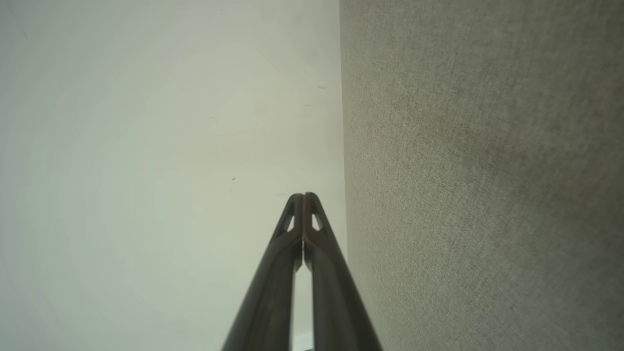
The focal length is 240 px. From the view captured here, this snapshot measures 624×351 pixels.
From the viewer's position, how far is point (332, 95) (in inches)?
19.11

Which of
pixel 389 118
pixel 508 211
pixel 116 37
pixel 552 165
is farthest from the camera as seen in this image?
pixel 116 37

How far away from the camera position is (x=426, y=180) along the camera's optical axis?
0.523 ft

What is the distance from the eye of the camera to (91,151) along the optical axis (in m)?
0.457

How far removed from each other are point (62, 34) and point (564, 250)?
0.612 meters

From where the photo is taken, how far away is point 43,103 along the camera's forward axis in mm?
397

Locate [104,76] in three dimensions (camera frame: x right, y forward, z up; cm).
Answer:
(-35.6, 40.0, 16.8)

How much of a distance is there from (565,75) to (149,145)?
0.579m

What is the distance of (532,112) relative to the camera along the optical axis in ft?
0.293

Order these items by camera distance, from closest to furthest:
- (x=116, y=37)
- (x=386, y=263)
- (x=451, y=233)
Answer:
(x=451, y=233) → (x=386, y=263) → (x=116, y=37)

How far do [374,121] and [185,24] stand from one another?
363mm

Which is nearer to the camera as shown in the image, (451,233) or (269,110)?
(451,233)

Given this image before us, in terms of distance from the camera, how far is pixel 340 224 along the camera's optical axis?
687mm

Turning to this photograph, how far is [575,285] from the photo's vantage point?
82 millimetres

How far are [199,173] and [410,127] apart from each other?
485 mm

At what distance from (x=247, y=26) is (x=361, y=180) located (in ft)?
1.063

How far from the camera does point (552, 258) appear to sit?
0.293 feet

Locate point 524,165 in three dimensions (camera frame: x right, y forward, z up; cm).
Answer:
(8.7, 9.5, 0.4)

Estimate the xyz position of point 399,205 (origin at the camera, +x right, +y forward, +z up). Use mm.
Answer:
(74, 203, -27)

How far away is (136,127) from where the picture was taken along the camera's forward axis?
0.458 m

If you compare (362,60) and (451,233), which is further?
(362,60)

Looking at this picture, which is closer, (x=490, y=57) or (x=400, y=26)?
(x=490, y=57)

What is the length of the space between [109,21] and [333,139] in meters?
0.439
